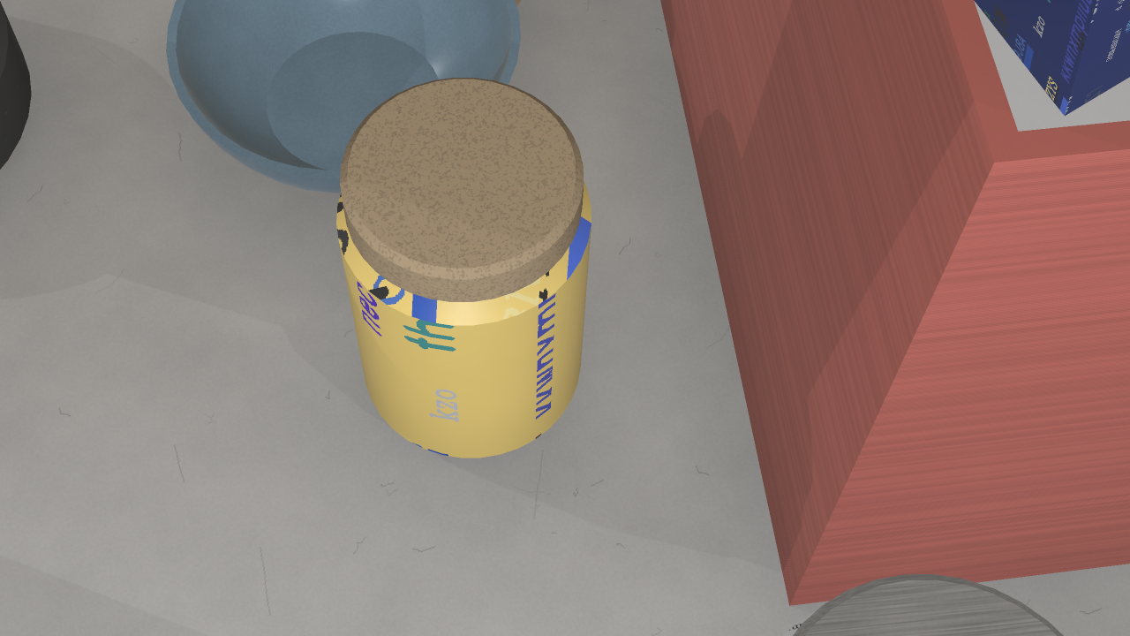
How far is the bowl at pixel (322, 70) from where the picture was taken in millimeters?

530 mm.

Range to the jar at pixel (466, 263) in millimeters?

374 mm.

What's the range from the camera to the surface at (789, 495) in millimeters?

431 mm.

